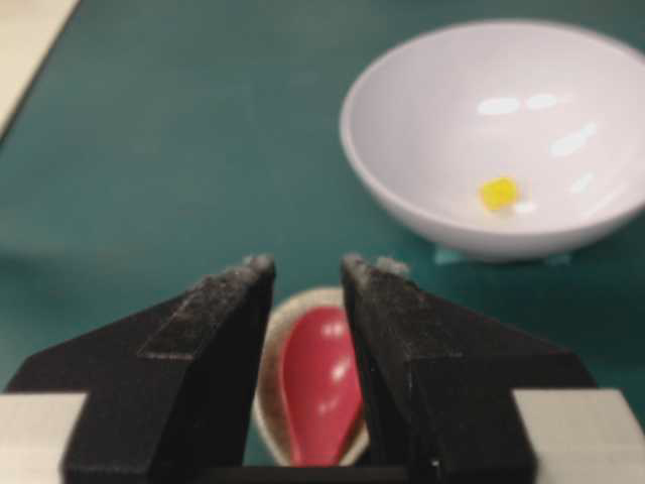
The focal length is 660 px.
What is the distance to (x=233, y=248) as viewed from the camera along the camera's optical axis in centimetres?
36.3

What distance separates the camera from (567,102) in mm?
345

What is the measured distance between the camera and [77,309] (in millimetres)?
346

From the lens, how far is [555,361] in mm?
90

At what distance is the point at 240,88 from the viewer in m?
0.464

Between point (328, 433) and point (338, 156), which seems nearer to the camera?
point (328, 433)

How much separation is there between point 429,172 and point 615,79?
102mm

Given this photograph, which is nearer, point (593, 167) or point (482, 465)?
point (482, 465)

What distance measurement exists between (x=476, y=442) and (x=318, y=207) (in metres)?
0.305

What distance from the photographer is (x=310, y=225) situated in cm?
36.9

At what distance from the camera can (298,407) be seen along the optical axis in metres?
0.267

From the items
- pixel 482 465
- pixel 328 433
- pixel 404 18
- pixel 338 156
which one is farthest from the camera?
pixel 404 18

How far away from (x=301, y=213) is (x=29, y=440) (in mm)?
304

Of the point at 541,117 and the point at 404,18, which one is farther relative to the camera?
the point at 404,18

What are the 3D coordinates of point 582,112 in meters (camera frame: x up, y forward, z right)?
(0.072, 0.341, 0.137)

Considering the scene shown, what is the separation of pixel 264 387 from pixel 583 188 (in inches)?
7.45

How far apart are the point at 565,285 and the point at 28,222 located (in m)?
0.307

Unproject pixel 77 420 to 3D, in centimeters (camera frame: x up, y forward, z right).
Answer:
(-2.0, 7.9, -2.9)

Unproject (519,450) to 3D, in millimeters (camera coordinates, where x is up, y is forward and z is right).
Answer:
(-23, 75, 23)

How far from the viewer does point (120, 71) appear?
1.635ft

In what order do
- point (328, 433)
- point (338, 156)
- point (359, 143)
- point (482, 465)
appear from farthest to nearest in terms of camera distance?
point (338, 156) → point (359, 143) → point (328, 433) → point (482, 465)

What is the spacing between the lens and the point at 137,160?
42.4 cm

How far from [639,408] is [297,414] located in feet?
0.466
